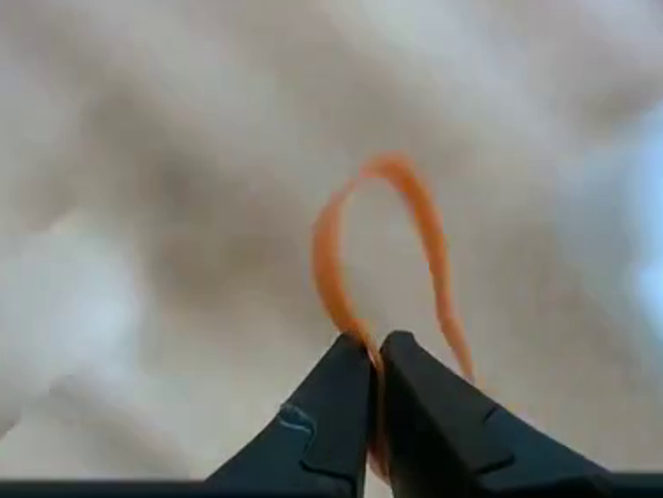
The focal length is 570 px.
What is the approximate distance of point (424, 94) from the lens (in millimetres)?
246

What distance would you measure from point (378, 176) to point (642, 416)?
6.48 inches

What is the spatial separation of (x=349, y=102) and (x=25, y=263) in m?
0.144

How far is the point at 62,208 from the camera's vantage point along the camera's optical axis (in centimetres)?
22.3

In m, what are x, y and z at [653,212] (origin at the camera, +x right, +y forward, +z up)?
(0.147, 0.261, 0.017)

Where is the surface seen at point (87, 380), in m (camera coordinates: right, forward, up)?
(-0.097, 0.224, -0.052)

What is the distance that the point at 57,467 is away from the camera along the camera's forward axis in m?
0.222

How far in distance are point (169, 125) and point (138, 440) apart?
0.416ft

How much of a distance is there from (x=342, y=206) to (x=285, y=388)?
0.079m

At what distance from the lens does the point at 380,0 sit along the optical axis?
0.244m

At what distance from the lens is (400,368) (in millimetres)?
88

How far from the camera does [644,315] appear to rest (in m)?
0.261

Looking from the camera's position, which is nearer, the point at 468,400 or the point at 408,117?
the point at 468,400

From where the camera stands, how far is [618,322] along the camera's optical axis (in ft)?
0.852

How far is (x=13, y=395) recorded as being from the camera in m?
0.220

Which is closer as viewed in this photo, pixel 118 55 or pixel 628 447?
pixel 118 55
